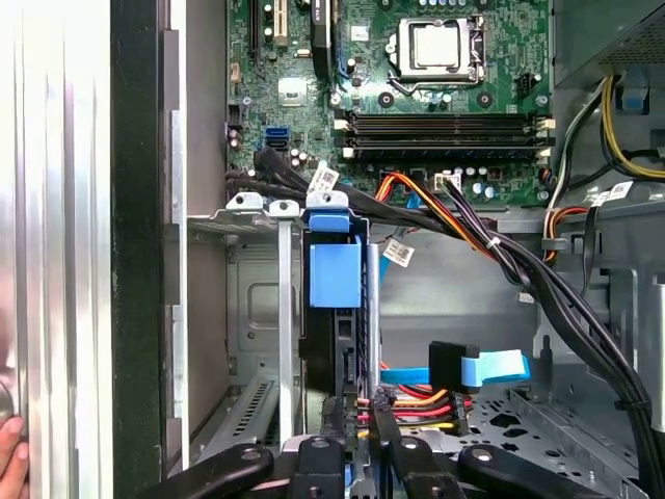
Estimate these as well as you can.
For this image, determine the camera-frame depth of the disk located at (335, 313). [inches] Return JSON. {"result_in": 6.9}
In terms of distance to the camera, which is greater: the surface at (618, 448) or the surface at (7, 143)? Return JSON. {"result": "surface at (7, 143)"}
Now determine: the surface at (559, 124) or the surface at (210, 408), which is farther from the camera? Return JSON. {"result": "surface at (559, 124)"}
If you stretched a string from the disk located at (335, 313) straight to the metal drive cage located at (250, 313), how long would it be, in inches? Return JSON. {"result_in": 6.5}
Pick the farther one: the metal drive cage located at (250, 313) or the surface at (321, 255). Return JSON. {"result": "metal drive cage located at (250, 313)"}
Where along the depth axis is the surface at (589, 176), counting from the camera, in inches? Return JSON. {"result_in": 12.6}
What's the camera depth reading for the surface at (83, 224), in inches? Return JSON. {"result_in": 13.0}
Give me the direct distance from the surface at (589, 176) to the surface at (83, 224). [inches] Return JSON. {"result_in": 15.9}
